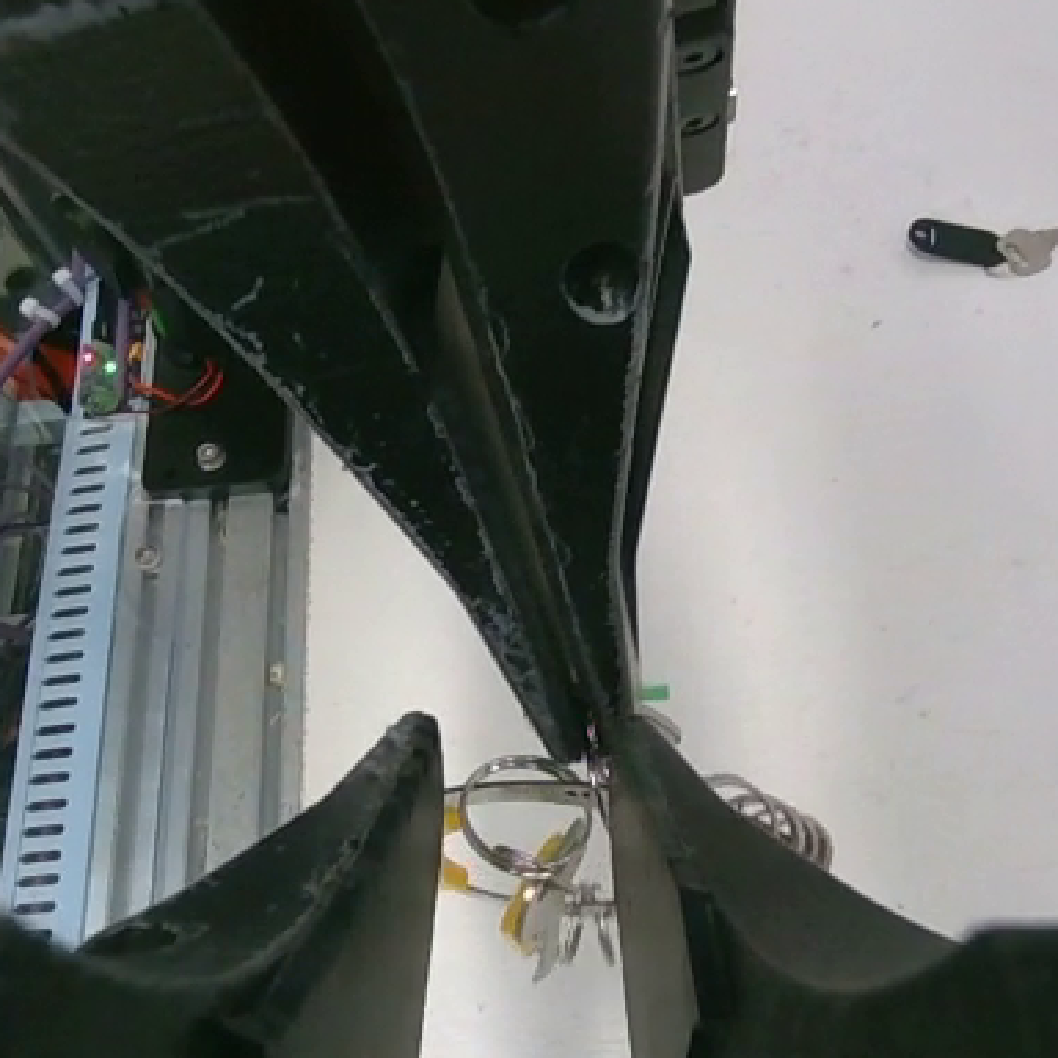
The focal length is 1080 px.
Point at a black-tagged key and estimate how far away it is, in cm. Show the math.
Pixel: (938, 238)
Edge pixels: (909, 233), (1003, 253)
Span in the image = sqrt((1003 - 909)^2 + (253 - 233)^2) = 96 px
Real span ≈ 4.6 cm
Distance from the camera = focal length * real span / span in the image = 1080 * 4.6 / 96 = 51.8 cm
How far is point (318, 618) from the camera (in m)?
0.469
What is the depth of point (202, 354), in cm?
52.1
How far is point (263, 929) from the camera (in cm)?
7.6
